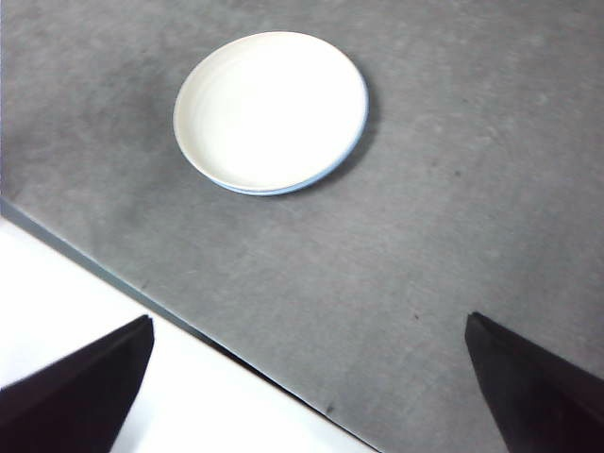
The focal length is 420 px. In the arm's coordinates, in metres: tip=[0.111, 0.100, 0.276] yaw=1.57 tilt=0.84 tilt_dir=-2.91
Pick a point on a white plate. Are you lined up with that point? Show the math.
White plate: at (269, 108)
Where the gripper would land if it went straight down: (384, 394)
Error right in the image ~ -0.107 m
Error up in the image ~ 0.298 m
Image right, in the arm's axes = (cos(yaw), sin(yaw)) = (cos(1.57), sin(1.57)) = (0.001, 1.000)
Image up, in the arm's axes = (-sin(yaw), cos(yaw)) = (-1.000, 0.001)
Move = error right * image right + error up * image up = -0.107 * (0.001, 1.000) + 0.298 * (-1.000, 0.001) = (-0.298, -0.107) m
Target = tip + move = (0.111, 0.100) + (-0.298, -0.107) = (-0.187, -0.007) m
Distance to move = sqrt((-0.298)**2 + (-0.107)**2) = 0.317 m
Lined up (within 0.02 m)? 0.317 >= 0.02, so no
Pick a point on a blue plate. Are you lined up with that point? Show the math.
Blue plate: at (350, 142)
Where the gripper would land if it went straight down: (384, 394)
Error right in the image ~ -0.016 m
Error up in the image ~ 0.230 m
Image right, in the arm's axes = (cos(yaw), sin(yaw)) = (cos(1.57), sin(1.57)) = (0.001, 1.000)
Image up, in the arm's axes = (-sin(yaw), cos(yaw)) = (-1.000, 0.001)
Move = error right * image right + error up * image up = -0.016 * (0.001, 1.000) + 0.230 * (-1.000, 0.001) = (-0.230, -0.016) m
Target = tip + move = (0.111, 0.100) + (-0.230, -0.016) = (-0.119, 0.084) m
Distance to move = sqrt((-0.230)**2 + (-0.016)**2) = 0.231 m
Lined up (within 0.02 m)? 0.231 >= 0.02, so no
